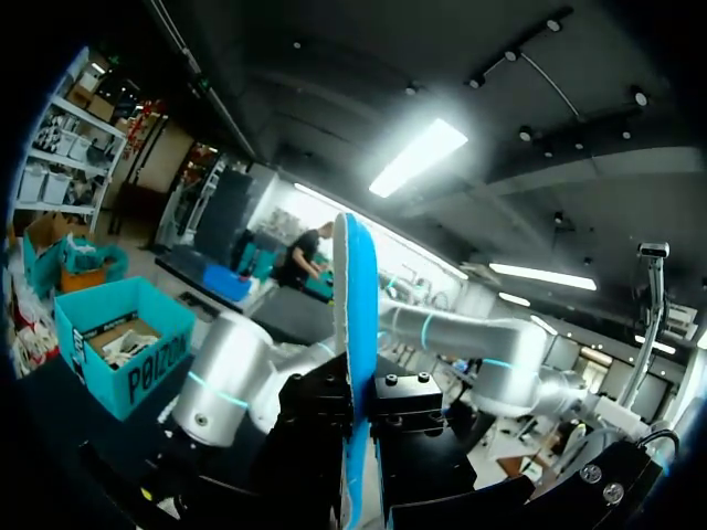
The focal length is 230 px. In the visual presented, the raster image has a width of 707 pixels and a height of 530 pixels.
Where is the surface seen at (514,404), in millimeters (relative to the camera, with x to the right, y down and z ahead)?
(284, 245, 307)

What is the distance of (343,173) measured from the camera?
4.45 m

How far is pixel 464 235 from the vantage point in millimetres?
4434

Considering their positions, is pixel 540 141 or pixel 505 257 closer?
pixel 540 141

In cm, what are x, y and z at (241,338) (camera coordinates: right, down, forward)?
(-16.1, 9.2, 28.2)

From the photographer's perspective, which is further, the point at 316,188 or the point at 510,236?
the point at 316,188

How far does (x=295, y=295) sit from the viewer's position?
2354 mm

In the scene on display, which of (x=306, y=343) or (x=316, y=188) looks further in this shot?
(x=316, y=188)

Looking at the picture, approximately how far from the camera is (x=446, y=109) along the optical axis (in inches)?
74.64

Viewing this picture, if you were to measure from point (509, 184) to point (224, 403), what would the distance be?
2821 mm

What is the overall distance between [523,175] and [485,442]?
309.5 cm

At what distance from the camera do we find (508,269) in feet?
13.15

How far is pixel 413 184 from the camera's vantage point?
145.99 inches

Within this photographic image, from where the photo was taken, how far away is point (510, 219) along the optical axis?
9.238 ft

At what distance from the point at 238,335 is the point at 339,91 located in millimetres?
3069

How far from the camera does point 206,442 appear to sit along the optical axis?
0.20 m

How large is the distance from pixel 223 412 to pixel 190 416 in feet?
0.17
